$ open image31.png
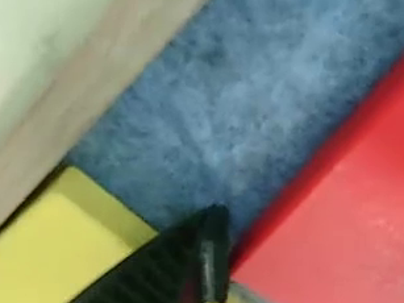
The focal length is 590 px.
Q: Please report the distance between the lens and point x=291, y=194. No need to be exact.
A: I'd say 106 mm.
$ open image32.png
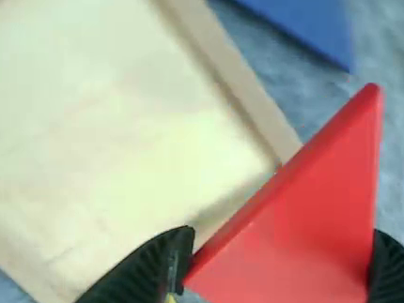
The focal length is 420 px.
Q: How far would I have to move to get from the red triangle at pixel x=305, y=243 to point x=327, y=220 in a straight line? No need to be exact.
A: 8 mm or so.
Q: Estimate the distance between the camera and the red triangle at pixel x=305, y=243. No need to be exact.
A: About 100 mm.
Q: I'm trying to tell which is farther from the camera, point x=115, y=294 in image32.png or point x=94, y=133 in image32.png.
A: I think point x=94, y=133 in image32.png.
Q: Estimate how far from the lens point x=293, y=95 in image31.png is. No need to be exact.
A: That's 101 mm.
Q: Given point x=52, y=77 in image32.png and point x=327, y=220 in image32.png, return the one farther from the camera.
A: Point x=52, y=77 in image32.png is farther.
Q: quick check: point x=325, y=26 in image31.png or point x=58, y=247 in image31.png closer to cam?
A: Looks like point x=325, y=26 in image31.png.
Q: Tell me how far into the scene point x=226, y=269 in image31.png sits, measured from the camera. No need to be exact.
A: It's 110 mm away.
